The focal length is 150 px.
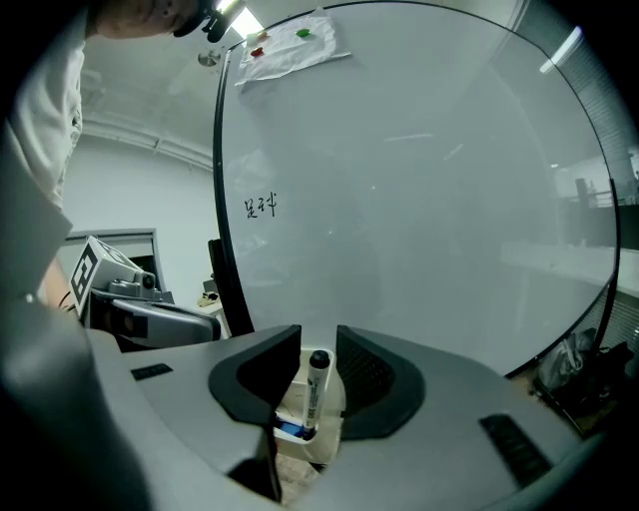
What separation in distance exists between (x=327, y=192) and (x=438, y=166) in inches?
4.92

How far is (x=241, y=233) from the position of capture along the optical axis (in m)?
0.189

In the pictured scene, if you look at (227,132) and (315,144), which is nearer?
(315,144)

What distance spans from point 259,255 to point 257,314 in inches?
3.35

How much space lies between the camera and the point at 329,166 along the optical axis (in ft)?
0.499

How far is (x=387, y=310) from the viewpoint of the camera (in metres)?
0.152

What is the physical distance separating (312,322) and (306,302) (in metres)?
0.027

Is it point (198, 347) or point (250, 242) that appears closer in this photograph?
point (198, 347)

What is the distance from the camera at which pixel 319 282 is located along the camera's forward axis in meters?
0.168

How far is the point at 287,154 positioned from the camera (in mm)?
162

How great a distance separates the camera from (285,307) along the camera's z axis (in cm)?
18.3

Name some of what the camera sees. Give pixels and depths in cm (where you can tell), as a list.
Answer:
- whiteboard (419,200): 13.2 cm
- tray (329,424)
- black cap (319,359)

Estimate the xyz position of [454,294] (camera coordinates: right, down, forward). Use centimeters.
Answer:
(14.9, 4.5, 13.1)

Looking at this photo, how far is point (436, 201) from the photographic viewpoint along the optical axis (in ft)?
0.419

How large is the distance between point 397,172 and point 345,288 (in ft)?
0.447

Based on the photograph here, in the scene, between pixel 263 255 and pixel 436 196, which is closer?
pixel 436 196

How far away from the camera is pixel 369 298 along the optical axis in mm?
155

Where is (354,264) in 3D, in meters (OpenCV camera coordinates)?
(0.037, 0.011, 0.156)
